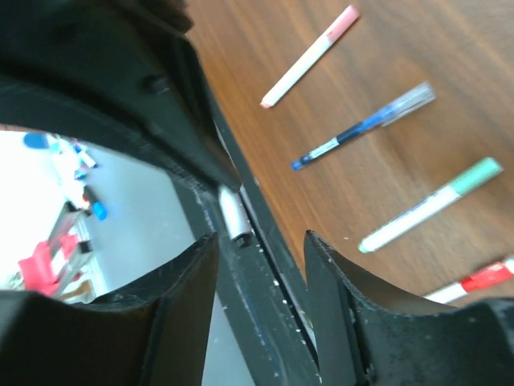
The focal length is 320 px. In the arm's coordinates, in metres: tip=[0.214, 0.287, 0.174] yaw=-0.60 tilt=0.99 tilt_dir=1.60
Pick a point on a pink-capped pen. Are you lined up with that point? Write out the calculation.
Pink-capped pen: at (350, 15)
Where the gripper would land, going straight down: (388, 199)
Gap right in the image: about -0.035 m
Gap up in the image: about 0.155 m
Image right, in the arm's axes = (cos(yaw), sin(yaw)) = (cos(-0.60), sin(-0.60)) = (0.825, -0.565)
Image up, in the arm's axes = (-sin(yaw), cos(yaw)) = (0.565, 0.825)
Move = gap right * image right + gap up * image up = -0.035 * (0.825, -0.565) + 0.155 * (0.565, 0.825) = (0.059, 0.148) m
Target = tip + move = (0.214, 0.287) + (0.059, 0.148) = (0.273, 0.435) m
Length of the move = sqrt(0.059^2 + 0.148^2) = 0.159 m
Lined up (within 0.02 m)? 0.159 >= 0.02, so no
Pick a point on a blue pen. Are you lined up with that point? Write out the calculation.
Blue pen: at (422, 94)
Where the gripper would land, going straight down: (388, 199)
Gap right in the image: about 0.025 m
Gap up in the image: about 0.084 m
Image right, in the arm's axes = (cos(yaw), sin(yaw)) = (cos(-0.60), sin(-0.60)) = (0.825, -0.565)
Image up, in the arm's axes = (-sin(yaw), cos(yaw)) = (0.565, 0.825)
Move = gap right * image right + gap up * image up = 0.025 * (0.825, -0.565) + 0.084 * (0.565, 0.825) = (0.068, 0.055) m
Target = tip + move = (0.214, 0.287) + (0.068, 0.055) = (0.282, 0.342) m
Length of the move = sqrt(0.068^2 + 0.055^2) = 0.087 m
Lined up (within 0.02 m)? 0.087 >= 0.02, so no
